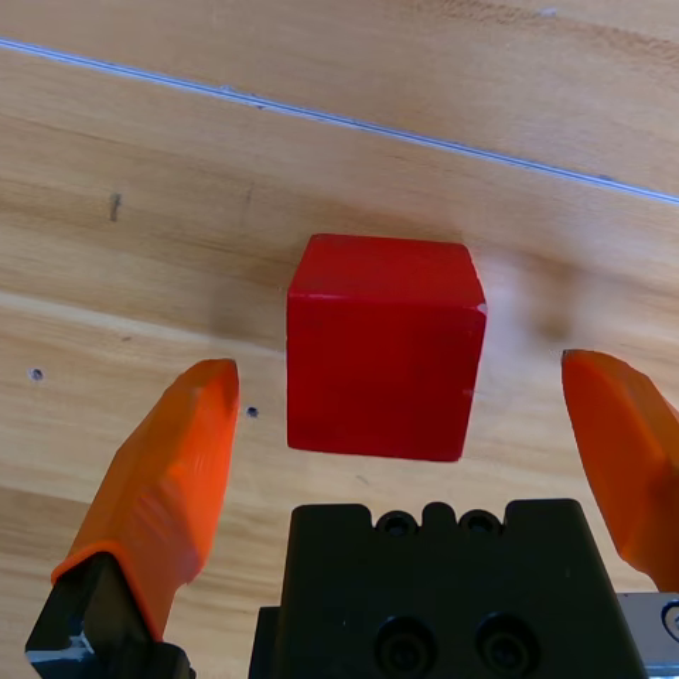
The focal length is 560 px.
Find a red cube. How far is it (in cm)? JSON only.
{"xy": [385, 311], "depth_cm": 11.0}
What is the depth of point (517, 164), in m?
0.13
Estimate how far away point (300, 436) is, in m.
0.12
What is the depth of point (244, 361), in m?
0.17
